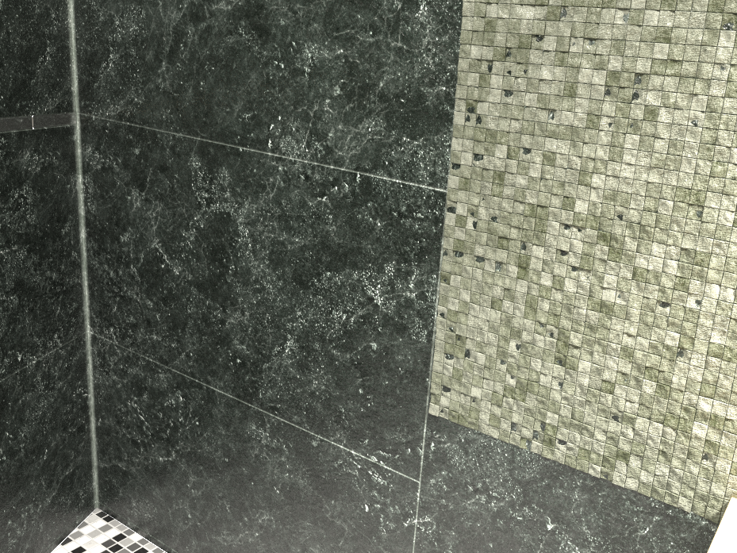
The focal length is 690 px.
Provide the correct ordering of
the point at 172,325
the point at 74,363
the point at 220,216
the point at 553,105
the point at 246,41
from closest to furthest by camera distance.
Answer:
the point at 553,105 → the point at 246,41 → the point at 220,216 → the point at 172,325 → the point at 74,363

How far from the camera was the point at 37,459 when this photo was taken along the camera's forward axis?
1.79 metres

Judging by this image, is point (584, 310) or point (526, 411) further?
point (526, 411)

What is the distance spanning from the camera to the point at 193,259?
1585 mm

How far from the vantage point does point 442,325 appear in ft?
3.90

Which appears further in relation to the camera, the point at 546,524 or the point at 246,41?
the point at 246,41

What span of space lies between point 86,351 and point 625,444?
1.43m

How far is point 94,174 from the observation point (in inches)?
69.2

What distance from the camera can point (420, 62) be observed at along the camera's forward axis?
1.12 metres

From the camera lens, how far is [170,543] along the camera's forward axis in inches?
73.7

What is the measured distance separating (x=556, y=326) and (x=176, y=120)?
3.05 feet

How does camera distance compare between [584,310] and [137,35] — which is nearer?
[584,310]

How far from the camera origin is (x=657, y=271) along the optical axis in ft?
3.06

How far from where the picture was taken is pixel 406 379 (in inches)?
49.9

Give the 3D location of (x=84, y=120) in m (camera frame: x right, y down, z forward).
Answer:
(-0.65, -0.36, 1.74)

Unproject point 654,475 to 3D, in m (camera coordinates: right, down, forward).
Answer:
(0.43, 0.30, 0.99)

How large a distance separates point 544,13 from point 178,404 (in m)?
1.24

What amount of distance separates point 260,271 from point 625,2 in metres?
0.87

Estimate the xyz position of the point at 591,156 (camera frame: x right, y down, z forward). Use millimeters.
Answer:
(318, -172, 959)

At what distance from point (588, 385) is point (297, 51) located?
778mm

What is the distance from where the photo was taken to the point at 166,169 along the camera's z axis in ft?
5.20

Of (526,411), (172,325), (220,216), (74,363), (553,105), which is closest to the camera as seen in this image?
(553,105)

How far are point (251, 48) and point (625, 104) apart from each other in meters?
0.74
